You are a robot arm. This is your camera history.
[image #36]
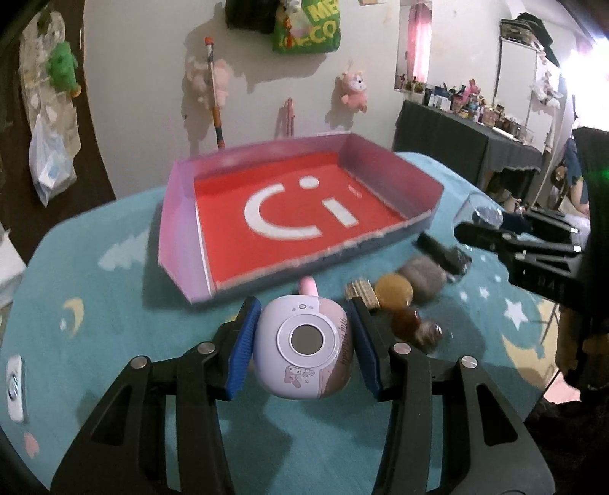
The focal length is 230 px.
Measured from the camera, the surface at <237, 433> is 12.5 cm away.
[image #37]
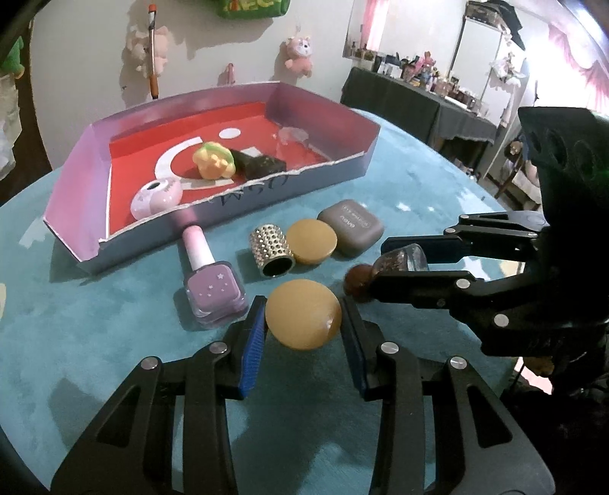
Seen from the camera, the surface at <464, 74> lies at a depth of 136.3 cm.
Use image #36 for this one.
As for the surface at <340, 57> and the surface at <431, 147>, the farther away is the surface at <431, 147>.
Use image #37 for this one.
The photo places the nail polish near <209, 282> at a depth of 13.4 cm.
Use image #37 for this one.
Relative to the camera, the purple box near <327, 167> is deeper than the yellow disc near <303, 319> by 10.5 cm.
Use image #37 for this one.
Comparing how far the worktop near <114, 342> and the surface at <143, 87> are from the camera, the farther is the surface at <143, 87>.
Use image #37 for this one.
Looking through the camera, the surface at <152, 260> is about 15.7 cm away.
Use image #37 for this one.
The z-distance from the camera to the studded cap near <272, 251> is 15.0 cm.
